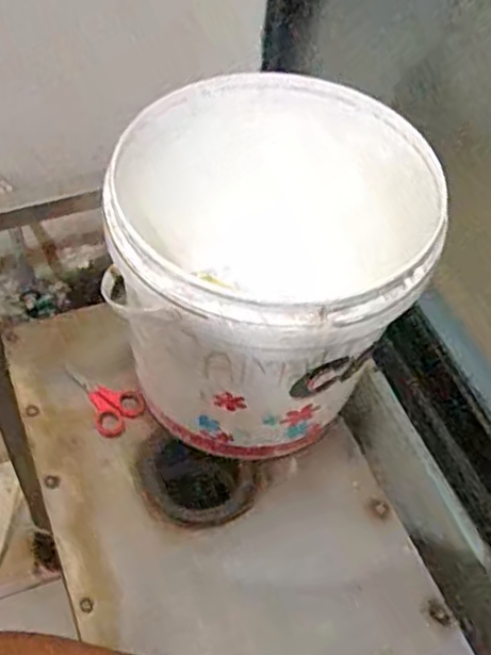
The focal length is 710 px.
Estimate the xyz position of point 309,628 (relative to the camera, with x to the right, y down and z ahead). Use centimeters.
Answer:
(6.4, 30.8, 72.5)

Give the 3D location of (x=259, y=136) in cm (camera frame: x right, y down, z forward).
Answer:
(1.3, -20.4, 77.5)

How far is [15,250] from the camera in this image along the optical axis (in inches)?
49.87

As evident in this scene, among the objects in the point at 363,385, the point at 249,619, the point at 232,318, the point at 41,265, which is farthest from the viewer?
the point at 41,265

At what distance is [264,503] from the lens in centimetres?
78.0

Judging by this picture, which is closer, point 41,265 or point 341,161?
point 341,161

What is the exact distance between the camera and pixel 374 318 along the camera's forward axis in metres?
0.617

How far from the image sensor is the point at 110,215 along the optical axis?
63.4 centimetres

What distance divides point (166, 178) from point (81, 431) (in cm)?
31.0

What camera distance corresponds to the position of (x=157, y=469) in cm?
79.5

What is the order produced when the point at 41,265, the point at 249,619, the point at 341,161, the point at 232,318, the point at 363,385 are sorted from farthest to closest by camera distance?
the point at 41,265
the point at 363,385
the point at 341,161
the point at 249,619
the point at 232,318

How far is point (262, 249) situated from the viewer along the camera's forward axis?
87.5 centimetres

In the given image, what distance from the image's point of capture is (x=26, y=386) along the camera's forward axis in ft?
2.780

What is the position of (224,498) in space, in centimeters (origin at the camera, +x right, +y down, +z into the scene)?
(-2.4, 19.1, 78.5)

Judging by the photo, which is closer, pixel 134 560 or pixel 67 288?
pixel 134 560

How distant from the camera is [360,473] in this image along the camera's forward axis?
835 mm

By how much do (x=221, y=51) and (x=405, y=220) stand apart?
51.7 centimetres

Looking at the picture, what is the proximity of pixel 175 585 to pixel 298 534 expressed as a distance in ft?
0.465

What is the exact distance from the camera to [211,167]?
2.633ft

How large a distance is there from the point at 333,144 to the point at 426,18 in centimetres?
30.4

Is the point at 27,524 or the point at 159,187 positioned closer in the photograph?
the point at 159,187

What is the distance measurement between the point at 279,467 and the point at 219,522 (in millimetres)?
93

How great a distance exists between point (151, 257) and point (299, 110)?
0.268 m
